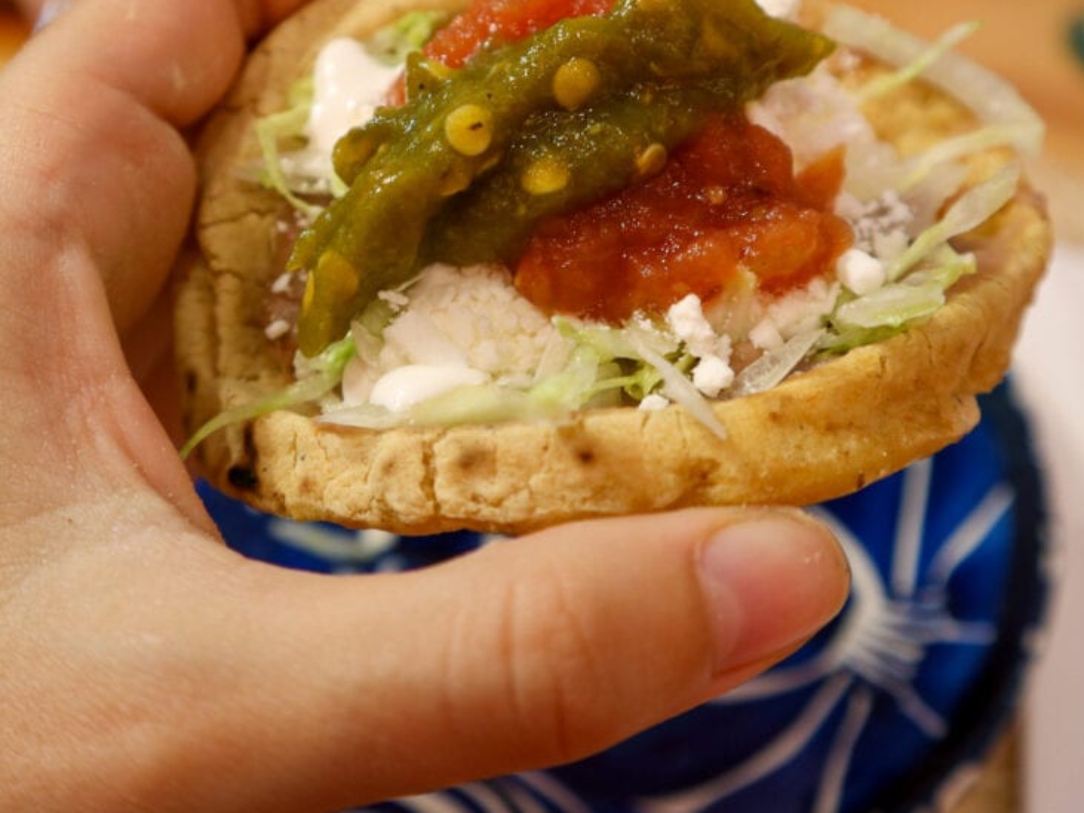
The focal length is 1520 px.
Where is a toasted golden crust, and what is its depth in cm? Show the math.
Location: (589, 447)
Opposite edges: (181, 294), (989, 386)
Span in pixels = √((989 - 181)² + (386 - 294)²) = 813 px
Actual span ≈ 11.3 cm
Distance = focal length × actual span / span in pixels = 1520 × 11.3 / 813 = 21.1 cm
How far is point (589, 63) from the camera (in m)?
0.21
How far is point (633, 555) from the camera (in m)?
0.19
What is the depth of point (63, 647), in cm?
18.8
